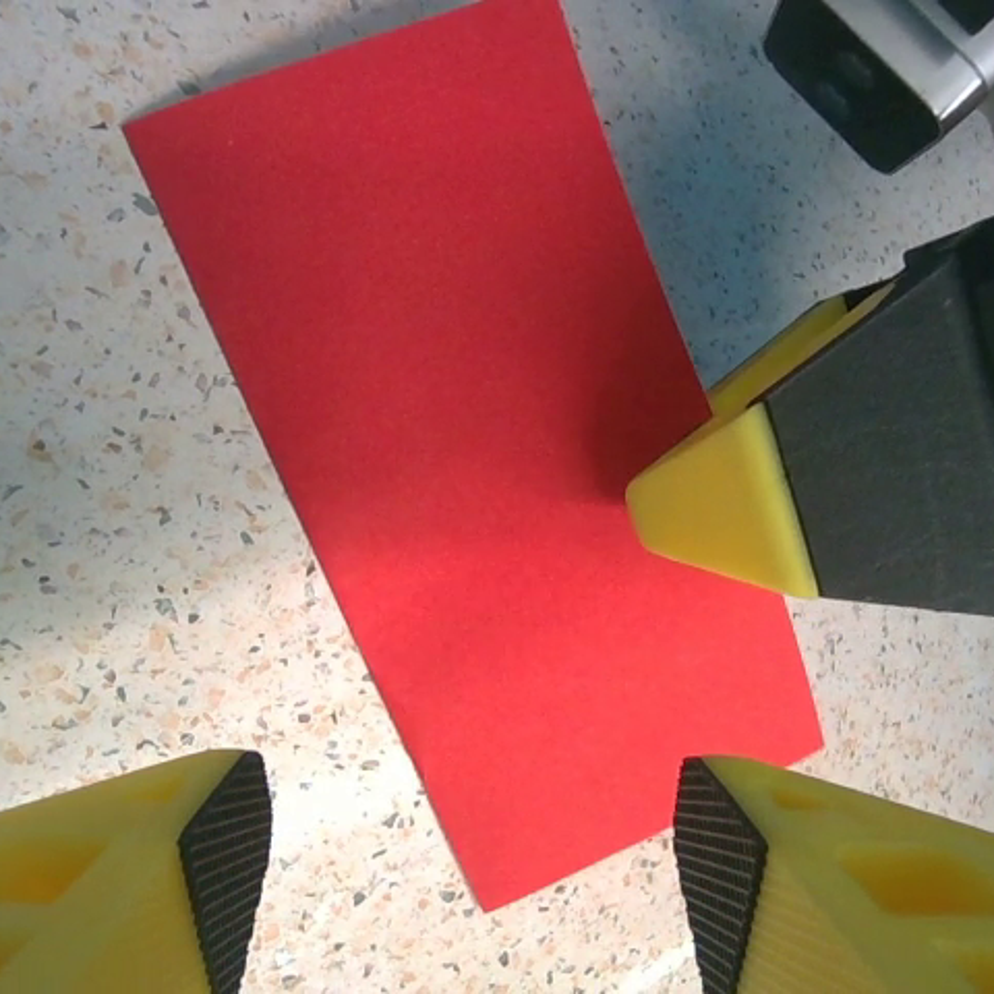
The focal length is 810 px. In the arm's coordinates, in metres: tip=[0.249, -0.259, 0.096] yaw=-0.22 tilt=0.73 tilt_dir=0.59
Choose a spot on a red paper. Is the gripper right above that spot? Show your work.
Red paper: pixel (400, 216)
Where the gripper would land: (256, 670)
Error right in the image ≈ 0.025 m
Error up in the image ≈ 0.095 m
Image right, in the arm's axes = (cos(yaw), sin(yaw)) = (cos(-0.22), sin(-0.22)) = (0.976, -0.218)
Image up, in the arm's axes = (-sin(yaw), cos(yaw)) = (0.218, 0.976)
Move = error right × image right + error up × image up = 0.025 × (0.976, -0.218) + 0.095 × (0.218, 0.976) = (0.045, 0.087) m
Goal = tip + move = (0.249, -0.259) + (0.045, 0.087) = (0.294, -0.172) m
Length of the move = √(0.045² + 0.087²) = 0.098 m
Lined up (within 0.02 m)? 0.098 ≥ 0.02, so no
